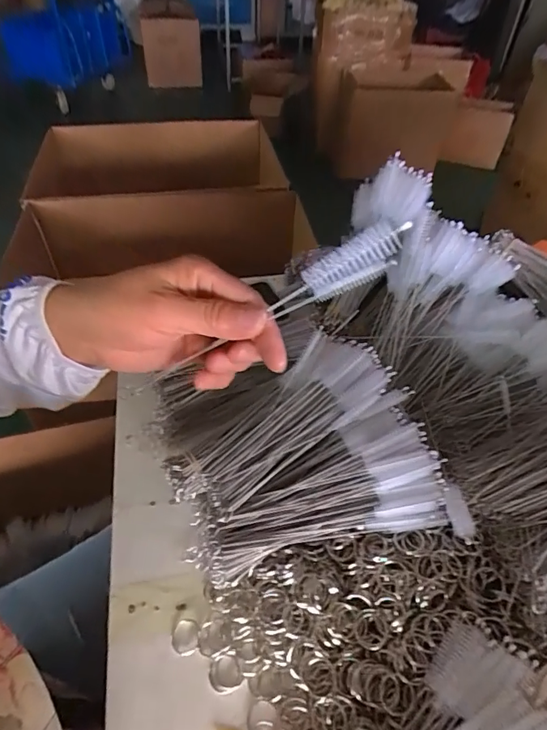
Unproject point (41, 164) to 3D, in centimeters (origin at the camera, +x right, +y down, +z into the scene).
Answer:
(-67.8, -58.5, 130.7)

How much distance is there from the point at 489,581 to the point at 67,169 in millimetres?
1412

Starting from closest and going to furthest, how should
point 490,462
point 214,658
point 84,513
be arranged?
point 214,658 → point 490,462 → point 84,513

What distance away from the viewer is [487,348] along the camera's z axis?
50.1 centimetres

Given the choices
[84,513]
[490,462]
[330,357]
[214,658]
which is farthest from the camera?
[84,513]

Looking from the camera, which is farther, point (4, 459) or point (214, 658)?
point (4, 459)

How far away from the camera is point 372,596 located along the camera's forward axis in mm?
351

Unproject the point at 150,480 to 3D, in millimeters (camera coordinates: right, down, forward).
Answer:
(-124, 116, 452)

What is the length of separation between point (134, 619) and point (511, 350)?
17.83 inches

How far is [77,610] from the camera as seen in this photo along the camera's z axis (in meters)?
0.46

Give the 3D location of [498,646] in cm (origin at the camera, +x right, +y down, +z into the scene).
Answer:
(15.0, 18.8, 29.9)

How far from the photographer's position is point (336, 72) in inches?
80.34

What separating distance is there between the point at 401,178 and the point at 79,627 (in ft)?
1.92

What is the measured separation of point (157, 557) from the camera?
404mm

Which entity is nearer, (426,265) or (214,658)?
(214,658)

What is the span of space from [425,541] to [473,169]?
97.49 inches

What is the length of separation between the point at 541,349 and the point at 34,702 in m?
0.51

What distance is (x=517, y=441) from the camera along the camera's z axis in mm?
404

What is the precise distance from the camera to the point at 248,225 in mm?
1165

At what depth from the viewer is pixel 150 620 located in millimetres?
373

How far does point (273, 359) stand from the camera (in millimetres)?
244

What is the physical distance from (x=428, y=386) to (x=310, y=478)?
0.20m

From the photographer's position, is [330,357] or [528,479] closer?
[528,479]
